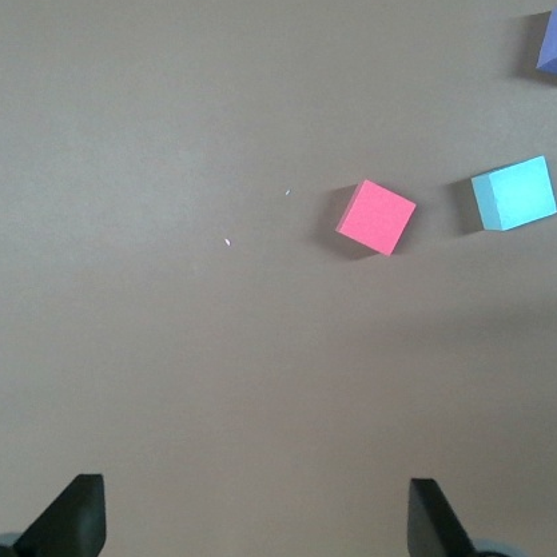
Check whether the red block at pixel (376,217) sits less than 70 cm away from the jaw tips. yes
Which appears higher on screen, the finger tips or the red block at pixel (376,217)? the red block at pixel (376,217)
